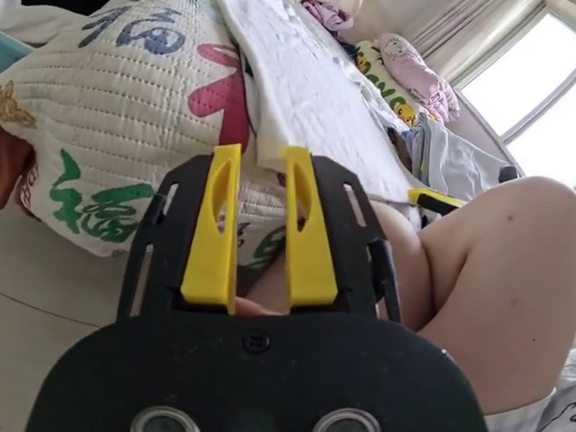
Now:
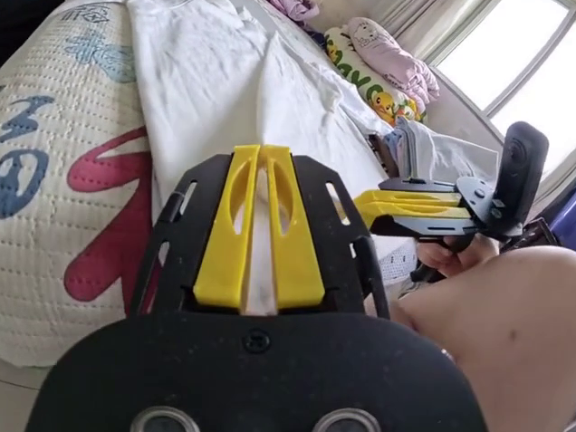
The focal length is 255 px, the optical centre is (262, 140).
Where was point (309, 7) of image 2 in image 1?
[344, 19]
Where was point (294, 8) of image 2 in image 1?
[330, 18]
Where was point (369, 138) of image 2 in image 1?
[388, 131]
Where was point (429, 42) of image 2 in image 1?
[455, 64]
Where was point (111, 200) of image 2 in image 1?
[223, 73]
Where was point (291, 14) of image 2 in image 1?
[326, 24]
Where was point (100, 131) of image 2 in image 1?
[211, 41]
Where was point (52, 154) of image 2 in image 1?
[186, 39]
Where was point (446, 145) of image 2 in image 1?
[458, 146]
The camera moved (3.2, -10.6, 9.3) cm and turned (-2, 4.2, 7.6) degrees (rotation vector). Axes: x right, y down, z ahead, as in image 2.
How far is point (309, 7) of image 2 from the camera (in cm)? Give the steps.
In image 1: (344, 19)
Lens distortion: too large to triangulate
Depth ≈ 216.6 cm
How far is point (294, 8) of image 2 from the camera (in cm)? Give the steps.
In image 1: (330, 18)
Lens distortion: too large to triangulate
Depth ≈ 210.2 cm
